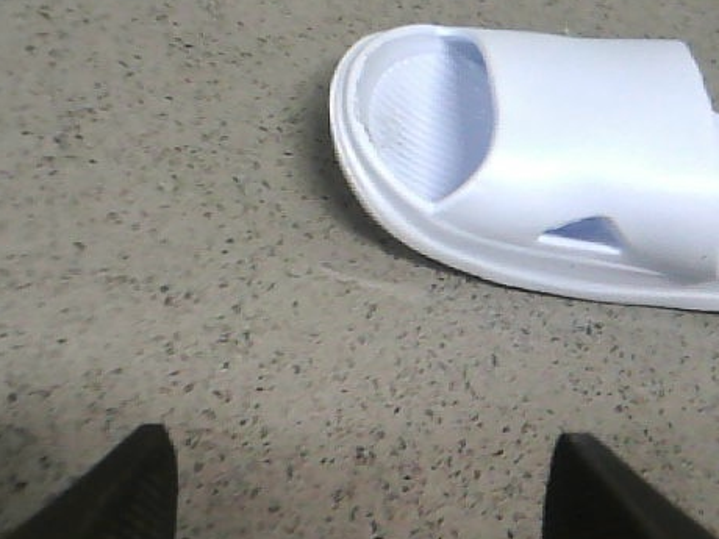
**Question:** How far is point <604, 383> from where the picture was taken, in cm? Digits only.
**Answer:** 26.6

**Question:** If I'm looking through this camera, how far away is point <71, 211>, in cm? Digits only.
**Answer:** 22.2

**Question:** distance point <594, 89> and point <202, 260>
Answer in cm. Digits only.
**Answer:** 13.9

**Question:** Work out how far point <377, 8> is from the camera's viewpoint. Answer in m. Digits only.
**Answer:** 0.308

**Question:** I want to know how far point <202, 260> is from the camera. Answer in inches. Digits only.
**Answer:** 9.1

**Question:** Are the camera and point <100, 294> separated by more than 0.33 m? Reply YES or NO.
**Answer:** NO

